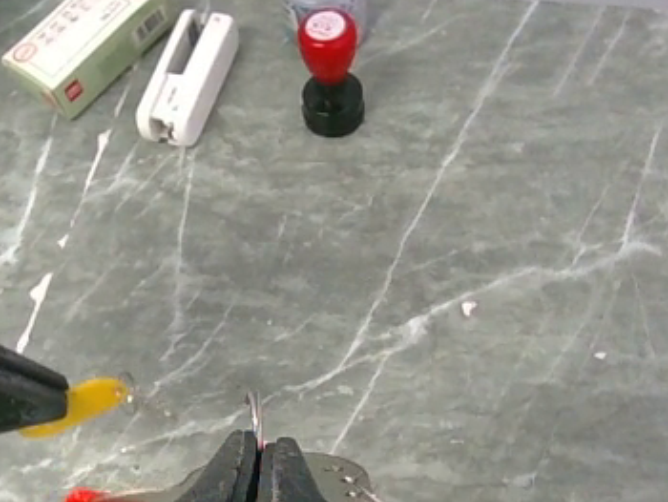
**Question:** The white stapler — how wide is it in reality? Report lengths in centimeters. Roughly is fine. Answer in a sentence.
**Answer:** I'd put it at 4 cm.

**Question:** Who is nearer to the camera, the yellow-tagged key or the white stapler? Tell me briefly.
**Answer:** The yellow-tagged key.

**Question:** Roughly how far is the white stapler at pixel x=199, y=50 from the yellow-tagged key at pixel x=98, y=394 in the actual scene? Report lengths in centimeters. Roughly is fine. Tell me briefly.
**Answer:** Roughly 30 cm.

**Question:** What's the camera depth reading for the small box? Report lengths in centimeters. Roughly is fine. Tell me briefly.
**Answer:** Looks like 51 cm.

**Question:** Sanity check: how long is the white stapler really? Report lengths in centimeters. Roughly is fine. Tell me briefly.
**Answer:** Best guess, 10 cm.

